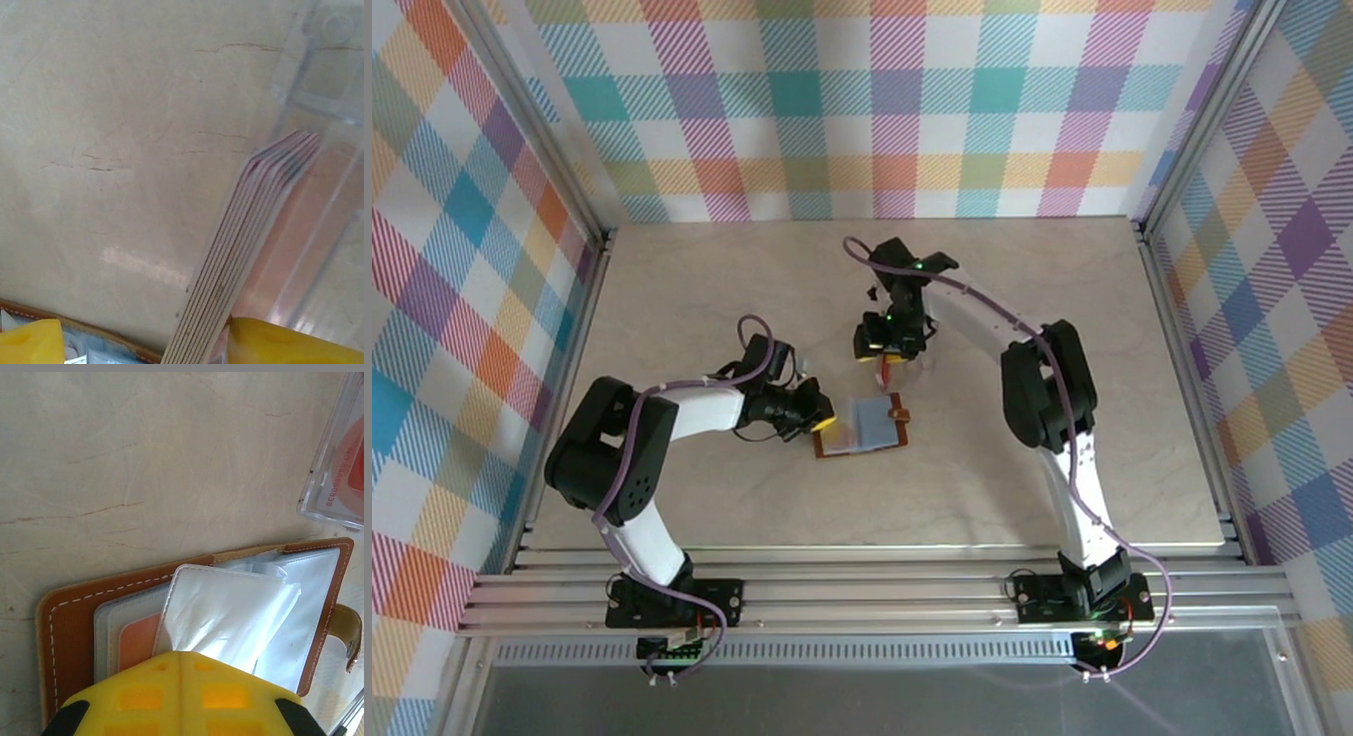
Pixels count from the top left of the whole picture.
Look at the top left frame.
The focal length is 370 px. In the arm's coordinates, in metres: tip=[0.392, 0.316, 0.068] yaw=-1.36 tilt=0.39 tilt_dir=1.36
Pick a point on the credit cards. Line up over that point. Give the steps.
Credit cards: at (242, 272)
Spot straight below the gripper: (191, 252)
Gap right in the picture ≈ 0.022 m
Gap up in the picture ≈ 0.024 m (measured in the arm's xy plane; from this camera angle, the point appears below the landing spot)
Picture right, in the arm's axes = (cos(yaw), sin(yaw)) = (cos(-1.36), sin(-1.36)) = (0.209, -0.978)
Picture up, in the arm's axes = (-sin(yaw), cos(yaw)) = (0.978, 0.209)
Move = gap right · picture right + gap up · picture up = 0.022 · (0.209, -0.978) + 0.024 · (0.978, 0.209) = (0.028, -0.016) m
Goal = tip + move = (0.392, 0.316) + (0.028, -0.016) = (0.420, 0.300) m
Distance to move = √(0.028² + (-0.016)²) = 0.032 m
Lined up before moving (within 0.02 m)? 0.032 ≥ 0.02, so no
